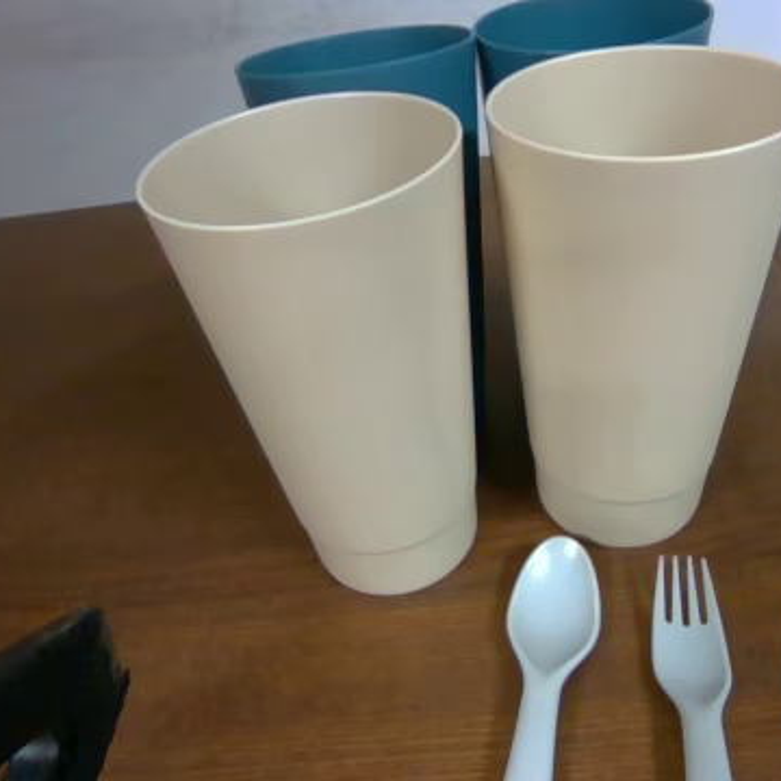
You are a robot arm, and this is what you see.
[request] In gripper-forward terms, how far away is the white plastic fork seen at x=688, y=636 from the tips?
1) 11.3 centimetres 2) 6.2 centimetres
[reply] 1
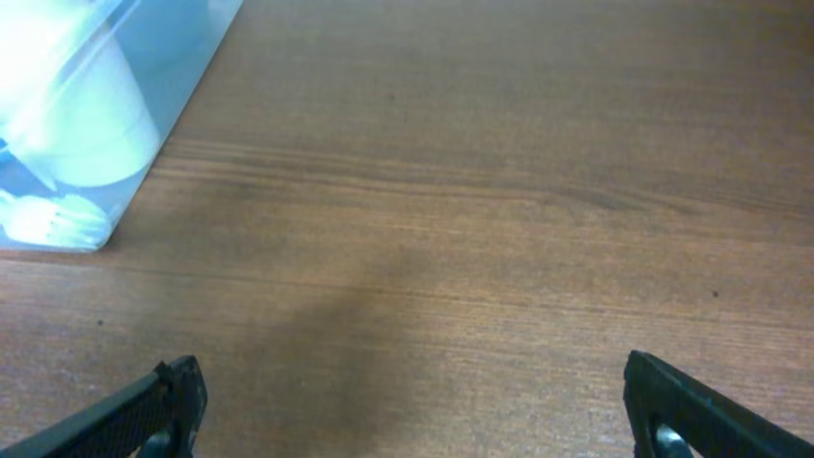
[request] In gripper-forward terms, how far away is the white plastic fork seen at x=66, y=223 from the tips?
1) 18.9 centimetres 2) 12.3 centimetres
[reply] 2
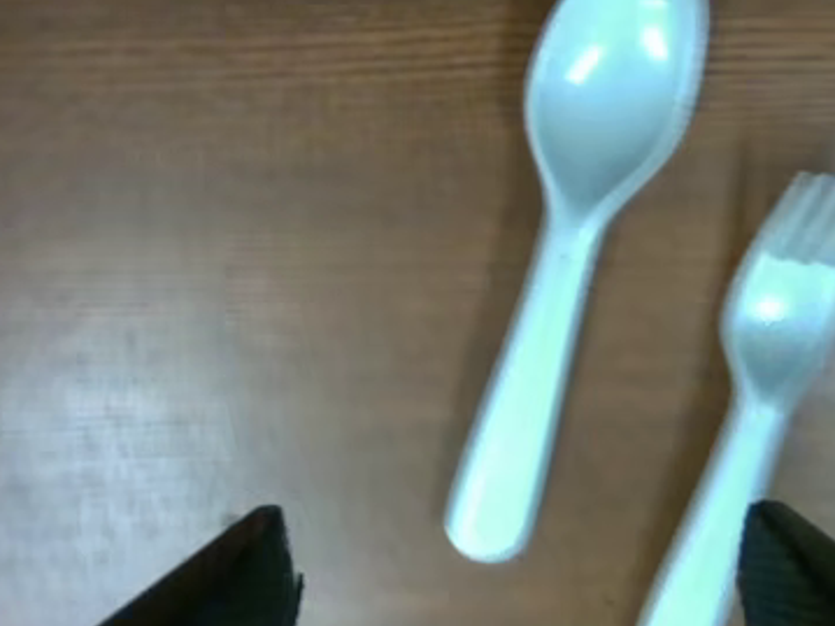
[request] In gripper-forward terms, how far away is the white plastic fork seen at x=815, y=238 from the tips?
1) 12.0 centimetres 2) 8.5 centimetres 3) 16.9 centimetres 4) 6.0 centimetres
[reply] 2
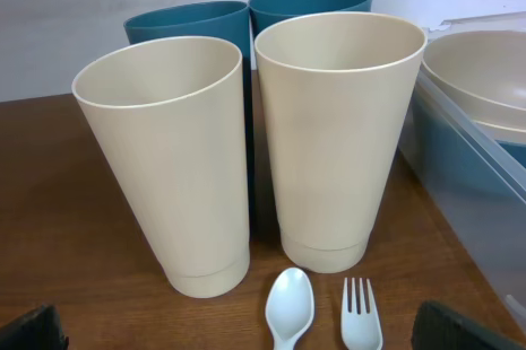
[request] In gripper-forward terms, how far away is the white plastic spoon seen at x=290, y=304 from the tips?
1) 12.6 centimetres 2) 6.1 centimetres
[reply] 1
